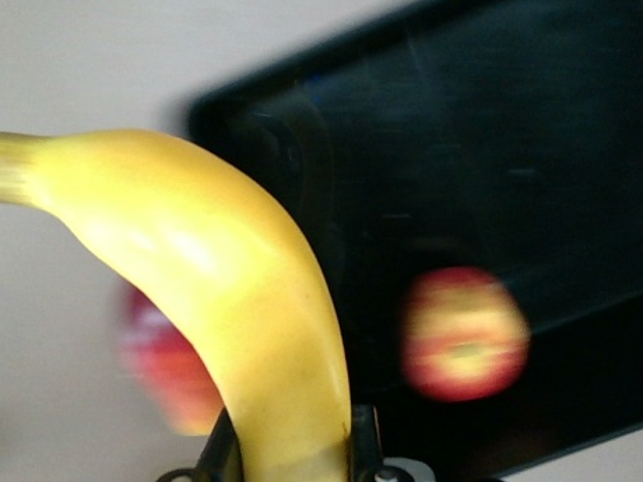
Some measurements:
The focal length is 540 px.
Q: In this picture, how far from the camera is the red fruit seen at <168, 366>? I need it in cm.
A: 31.0 cm
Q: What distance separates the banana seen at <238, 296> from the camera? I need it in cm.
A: 12.2 cm
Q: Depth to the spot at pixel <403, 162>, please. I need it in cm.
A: 32.5 cm
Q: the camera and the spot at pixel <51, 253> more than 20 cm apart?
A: Yes
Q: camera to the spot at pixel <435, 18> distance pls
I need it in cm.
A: 29.8 cm
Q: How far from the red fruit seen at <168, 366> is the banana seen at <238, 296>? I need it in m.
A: 0.209 m
